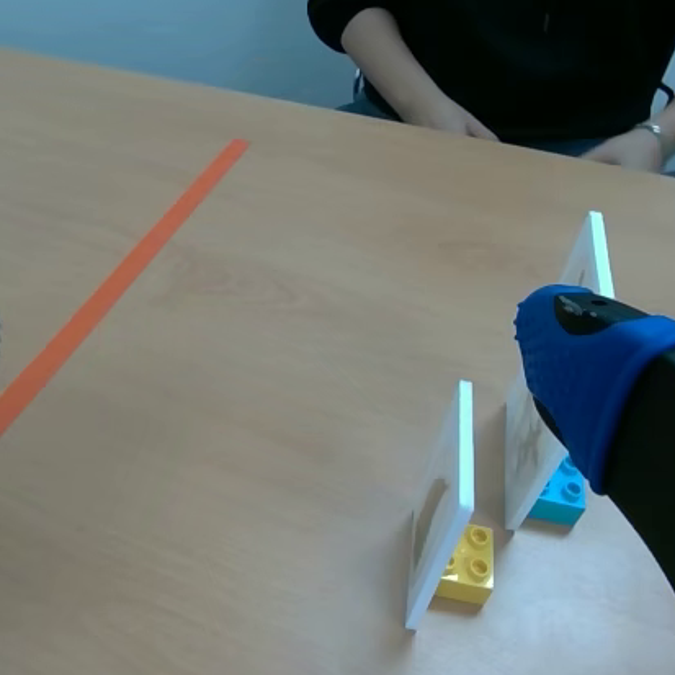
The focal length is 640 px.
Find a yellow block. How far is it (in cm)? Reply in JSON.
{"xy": [468, 572], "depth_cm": 30.8}
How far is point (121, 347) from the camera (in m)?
0.433
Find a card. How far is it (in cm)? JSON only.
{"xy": [533, 451], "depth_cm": 32.2}
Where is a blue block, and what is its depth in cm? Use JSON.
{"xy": [563, 500], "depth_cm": 33.8}
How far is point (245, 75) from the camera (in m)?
1.193
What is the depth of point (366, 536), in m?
0.341
